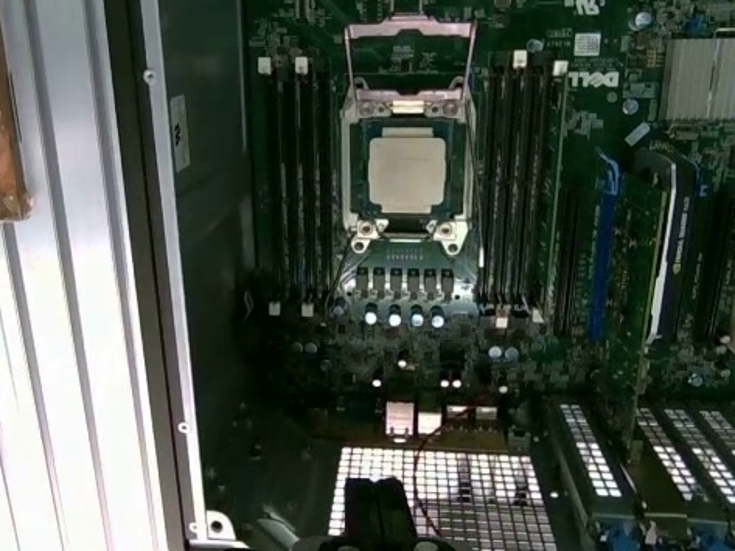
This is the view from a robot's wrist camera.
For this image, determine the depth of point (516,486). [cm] About 34.2 centimetres.
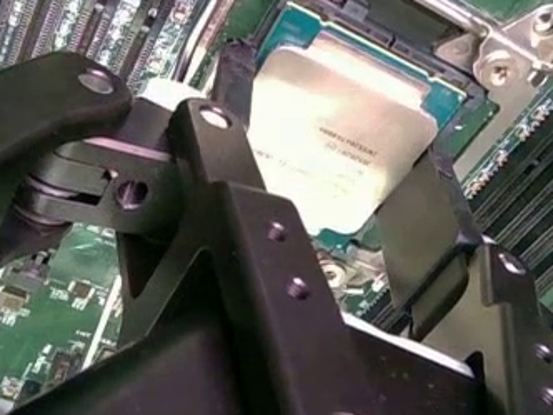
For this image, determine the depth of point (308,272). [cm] About 8.3 centimetres.
